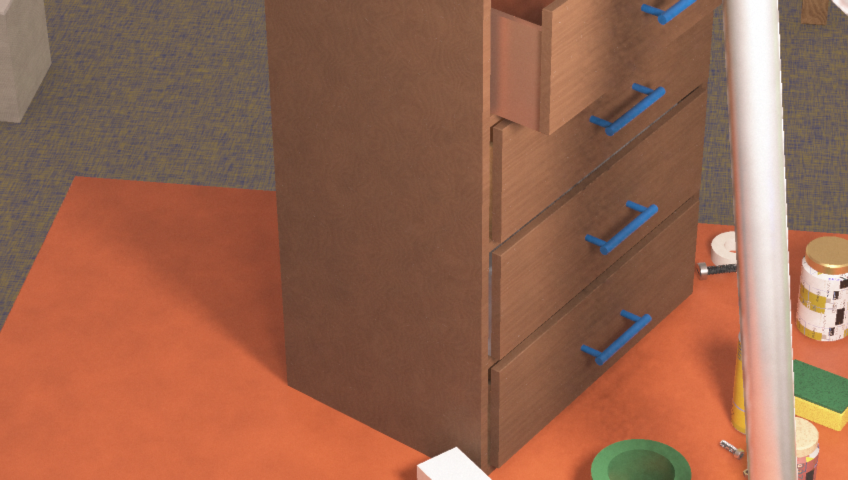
What distance separates the sponge located at <820, 395> from the spot at <103, 219> (m)? Around 0.99 metres
I'd like the distance from the camera to the sponge located at <820, 395>. [m] Around 2.65 metres
Tell me how far into the scene the spot at <224, 413> sits, measured from the camera. [m] Around 2.69 metres
how far away is the jar located at <824, 290> from the camera in this shot
[m] Around 2.74 metres
Tell me the distance from the viewpoint to the spot at <50, 109>. [m] Around 4.79 metres
